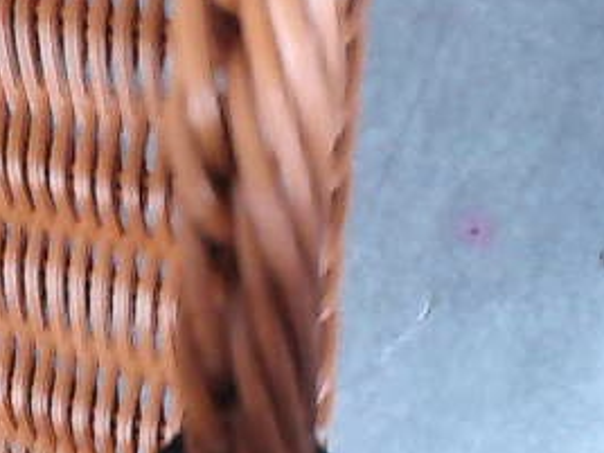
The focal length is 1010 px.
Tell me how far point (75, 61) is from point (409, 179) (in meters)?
0.15

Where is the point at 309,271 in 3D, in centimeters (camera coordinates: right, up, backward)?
(0.1, -0.4, -9.7)

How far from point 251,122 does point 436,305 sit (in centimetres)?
22.1

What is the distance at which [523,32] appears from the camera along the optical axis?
0.29m

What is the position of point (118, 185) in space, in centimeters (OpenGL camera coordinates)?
(-3.2, 0.7, -17.4)

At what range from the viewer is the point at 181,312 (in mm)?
101

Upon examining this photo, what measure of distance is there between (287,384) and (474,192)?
0.695 feet

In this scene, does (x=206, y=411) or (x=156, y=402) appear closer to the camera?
(x=206, y=411)

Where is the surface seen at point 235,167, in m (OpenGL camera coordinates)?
(-0.006, 0.006, -0.096)

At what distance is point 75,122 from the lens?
0.580ft

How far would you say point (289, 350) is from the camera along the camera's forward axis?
0.10 m

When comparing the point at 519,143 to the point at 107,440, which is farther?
the point at 519,143

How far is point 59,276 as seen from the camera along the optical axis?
18.2 cm

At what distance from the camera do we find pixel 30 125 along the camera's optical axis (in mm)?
182

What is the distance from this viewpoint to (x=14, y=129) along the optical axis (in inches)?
7.22

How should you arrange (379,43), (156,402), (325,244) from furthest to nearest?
(379,43) → (156,402) → (325,244)

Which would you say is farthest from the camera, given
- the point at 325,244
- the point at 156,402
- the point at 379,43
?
the point at 379,43

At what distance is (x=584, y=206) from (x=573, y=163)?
1.3cm

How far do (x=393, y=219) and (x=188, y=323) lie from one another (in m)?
0.21

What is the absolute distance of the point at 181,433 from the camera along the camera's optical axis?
113mm

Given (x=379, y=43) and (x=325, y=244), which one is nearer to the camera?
(x=325, y=244)

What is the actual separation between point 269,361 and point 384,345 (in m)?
0.22

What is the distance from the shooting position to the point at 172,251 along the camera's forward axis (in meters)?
0.17
